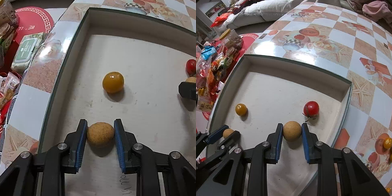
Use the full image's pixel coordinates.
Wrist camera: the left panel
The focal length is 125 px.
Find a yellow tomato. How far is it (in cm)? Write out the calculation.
Location: (113, 82)
Endpoints: (102, 86), (124, 79)
Size in the image = √((124 - 102)² + (86 - 79)²) = 23 px
Actual size ≈ 2.4 cm
Distance = focal length × actual size / size in the image = 125 × 2.4 / 23 = 13.0 cm
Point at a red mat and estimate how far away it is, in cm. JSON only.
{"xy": [32, 21], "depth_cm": 47.2}
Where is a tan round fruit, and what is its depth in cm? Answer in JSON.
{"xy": [100, 133], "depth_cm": 10.6}
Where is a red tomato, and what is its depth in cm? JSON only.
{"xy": [192, 66], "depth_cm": 13.7}
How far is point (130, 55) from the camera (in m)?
0.161
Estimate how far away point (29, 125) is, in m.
0.137
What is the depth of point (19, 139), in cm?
13.1
